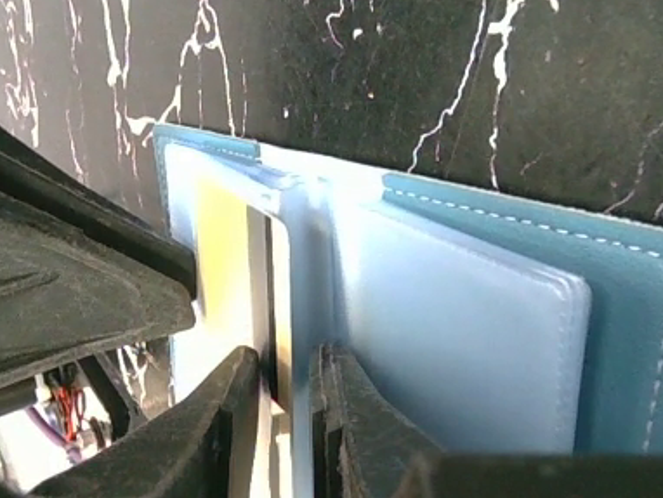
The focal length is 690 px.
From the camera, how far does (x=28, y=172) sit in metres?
0.174

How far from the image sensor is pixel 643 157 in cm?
8.9

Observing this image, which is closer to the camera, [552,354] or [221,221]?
[552,354]

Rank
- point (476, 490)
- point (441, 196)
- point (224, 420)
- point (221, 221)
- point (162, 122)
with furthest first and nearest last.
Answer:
point (162, 122) > point (221, 221) > point (441, 196) > point (224, 420) > point (476, 490)

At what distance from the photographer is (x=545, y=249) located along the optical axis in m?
0.104

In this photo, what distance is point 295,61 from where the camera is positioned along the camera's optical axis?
143mm

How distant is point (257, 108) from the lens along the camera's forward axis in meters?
0.158

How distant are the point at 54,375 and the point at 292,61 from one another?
27.6cm

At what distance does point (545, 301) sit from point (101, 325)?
11.1cm

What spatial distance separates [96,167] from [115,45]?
56 millimetres

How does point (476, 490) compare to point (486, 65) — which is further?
point (486, 65)

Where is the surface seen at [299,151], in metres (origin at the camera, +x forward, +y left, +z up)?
(0.149, 0.007, 0.021)

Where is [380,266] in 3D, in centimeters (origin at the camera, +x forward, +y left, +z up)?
(13.0, -0.9, -0.3)

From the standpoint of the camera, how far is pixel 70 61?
25.0 centimetres

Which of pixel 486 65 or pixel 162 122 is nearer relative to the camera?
pixel 486 65

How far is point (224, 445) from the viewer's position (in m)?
0.086

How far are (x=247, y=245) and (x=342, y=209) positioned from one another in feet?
0.089

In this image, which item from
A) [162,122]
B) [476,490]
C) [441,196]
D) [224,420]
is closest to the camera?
[476,490]

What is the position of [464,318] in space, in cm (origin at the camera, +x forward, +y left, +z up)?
(11.4, -2.2, -1.2)

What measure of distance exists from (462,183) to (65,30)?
188 millimetres

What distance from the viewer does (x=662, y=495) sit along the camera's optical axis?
3.3 cm

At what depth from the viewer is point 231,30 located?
0.522ft

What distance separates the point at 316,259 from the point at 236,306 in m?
0.030
